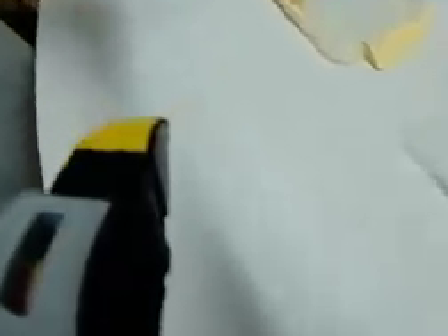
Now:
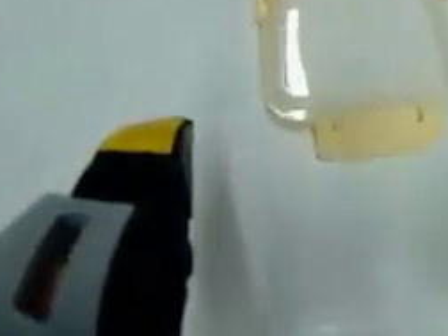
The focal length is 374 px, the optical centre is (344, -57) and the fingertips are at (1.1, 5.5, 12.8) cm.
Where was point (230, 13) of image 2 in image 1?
[270, 20]
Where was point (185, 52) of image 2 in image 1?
[254, 52]
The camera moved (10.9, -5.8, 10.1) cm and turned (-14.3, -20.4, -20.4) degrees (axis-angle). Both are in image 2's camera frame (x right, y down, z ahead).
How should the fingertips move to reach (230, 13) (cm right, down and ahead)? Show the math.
Same point in image 1: (270, 20)
Lens distortion: small
Corrected for the turn = (270, 20) rotated by (14.3, 20.4, 20.4) degrees = (397, -80)
Shift in x = 397 - 230 = 167 px
Pixels from centre = 397 - 344 = 53 px
Depth = (focal length · move right - pixels from centre · move ahead) / shift = (374 · 10.9 - 53 · 10.1) / 167 = (4076.6 - 535.3) / 167 = 3541.3 / 167 = 21.2 cm
Right of the camera ≈ -6.8 cm
Down from the camera ≈ 4.1 cm
Offset = (right, down, depth) - fingertips = (-6.8, 4.1, 21.2) - (1.1, 5.5, 12.8) = (-7.9, -1.4, 8.4) cm
If I closed now, would that point be between the fingertips? no
